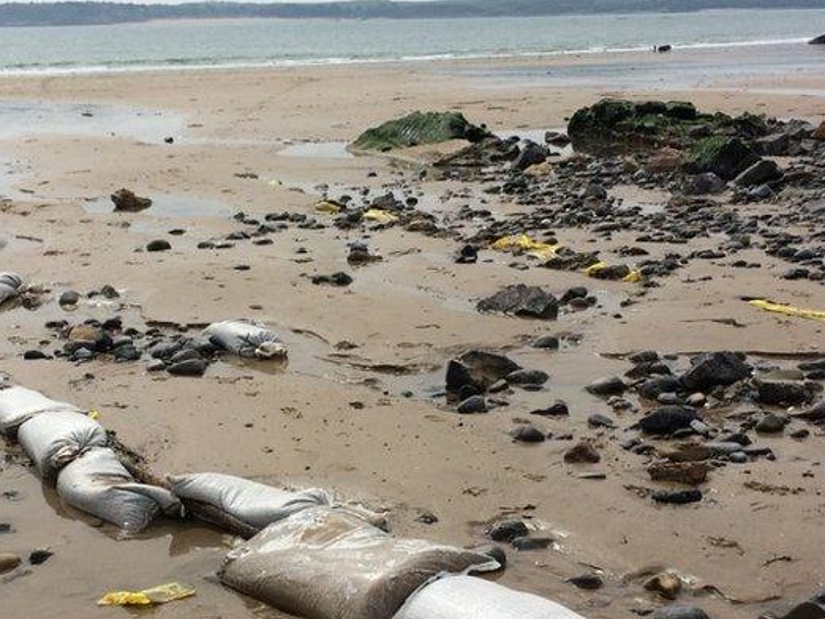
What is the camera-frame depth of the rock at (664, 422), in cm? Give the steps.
Edges: (636, 426), (697, 414)
Physical size across the view ≈ 31.0 cm
Apparent size = √((697 − 636)² + (426 − 414)²) = 62 px
Focal length ≈ 1080 px
Distance = focal length × physical size / apparent size = 1080 × 31.0 / 62 = 540.0 cm
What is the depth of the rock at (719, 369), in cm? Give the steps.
Edges: (678, 384), (748, 362)
Physical size across the view ≈ 40.0 cm
Apparent size = √((748 − 678)² + (384 − 362)²) = 73 px
Distance = focal length × physical size / apparent size = 1080 × 40.0 / 73 = 591.8 cm
